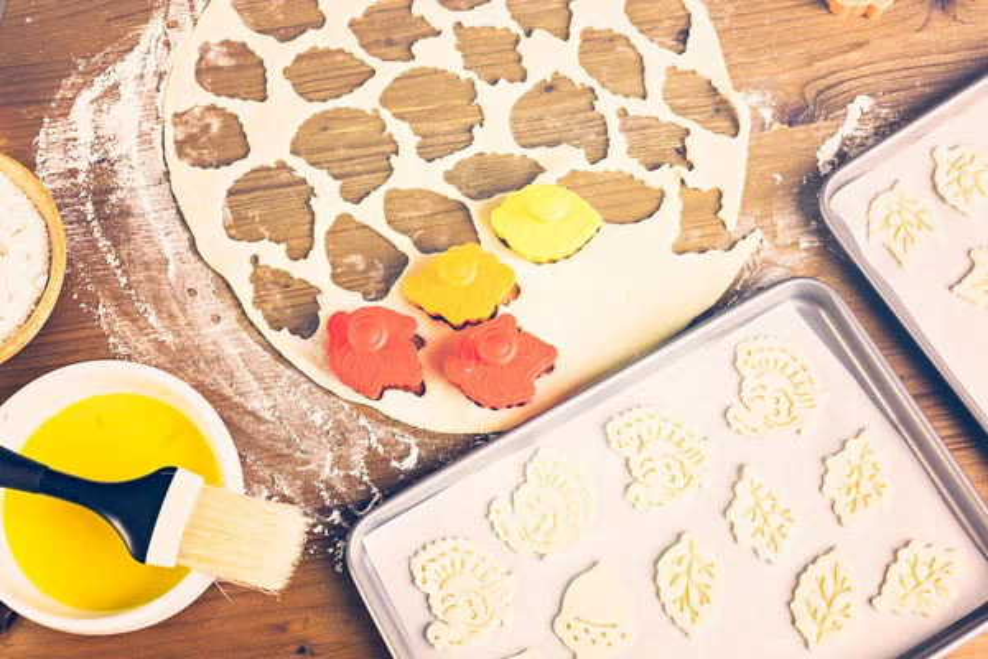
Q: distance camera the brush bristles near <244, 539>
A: About 57.9 cm.
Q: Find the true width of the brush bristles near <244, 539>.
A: Close to 4.4 cm.
